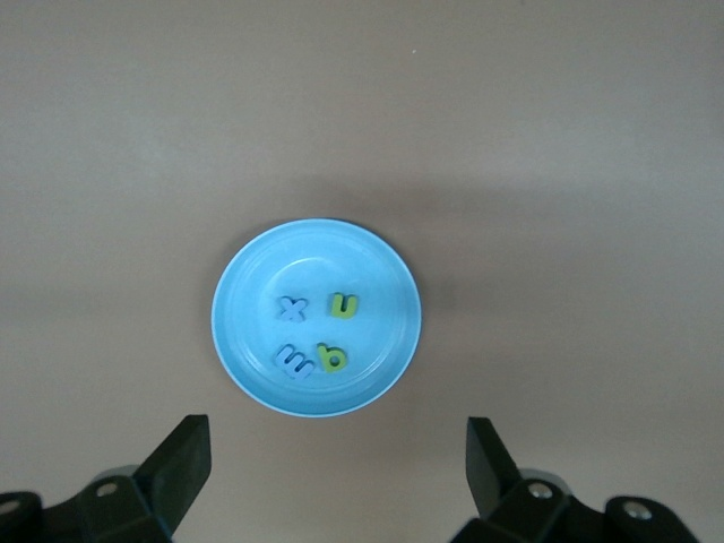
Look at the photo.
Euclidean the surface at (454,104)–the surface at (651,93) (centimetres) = 20.3
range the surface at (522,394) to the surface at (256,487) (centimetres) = 31.3
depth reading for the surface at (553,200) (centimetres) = 44.6
